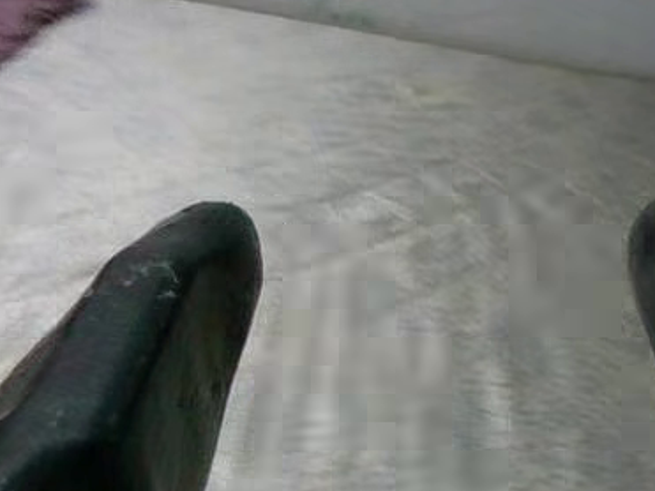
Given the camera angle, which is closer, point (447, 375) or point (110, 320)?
point (110, 320)

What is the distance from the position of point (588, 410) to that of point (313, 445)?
24.9 centimetres

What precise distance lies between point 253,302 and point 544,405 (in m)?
0.575

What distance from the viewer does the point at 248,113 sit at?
0.986 meters

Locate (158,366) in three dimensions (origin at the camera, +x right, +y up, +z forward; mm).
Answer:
(-15, -11, 67)

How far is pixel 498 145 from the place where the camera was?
40.03 inches

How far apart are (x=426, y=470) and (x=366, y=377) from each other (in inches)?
3.98

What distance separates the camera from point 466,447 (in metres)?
0.581

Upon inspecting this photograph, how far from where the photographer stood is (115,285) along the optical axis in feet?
0.247

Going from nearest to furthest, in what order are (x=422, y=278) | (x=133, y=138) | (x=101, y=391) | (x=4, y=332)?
(x=101, y=391) → (x=4, y=332) → (x=422, y=278) → (x=133, y=138)

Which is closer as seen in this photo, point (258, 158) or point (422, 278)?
point (422, 278)

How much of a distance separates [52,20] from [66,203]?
0.500 metres

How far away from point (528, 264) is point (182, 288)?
0.757m

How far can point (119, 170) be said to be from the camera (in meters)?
0.838

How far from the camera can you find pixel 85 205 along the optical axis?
0.775 metres

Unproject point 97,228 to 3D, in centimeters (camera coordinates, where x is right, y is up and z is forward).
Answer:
(-22.8, 1.8, 74.7)

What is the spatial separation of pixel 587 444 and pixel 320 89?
0.671 meters

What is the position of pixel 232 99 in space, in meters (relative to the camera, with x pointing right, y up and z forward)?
(-0.132, 0.204, 1.014)

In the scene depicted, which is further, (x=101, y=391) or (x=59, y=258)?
(x=59, y=258)

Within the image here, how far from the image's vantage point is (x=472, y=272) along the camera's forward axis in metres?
0.767

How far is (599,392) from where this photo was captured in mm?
648

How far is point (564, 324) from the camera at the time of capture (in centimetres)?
72.0

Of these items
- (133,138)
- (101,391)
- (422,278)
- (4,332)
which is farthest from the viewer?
(133,138)
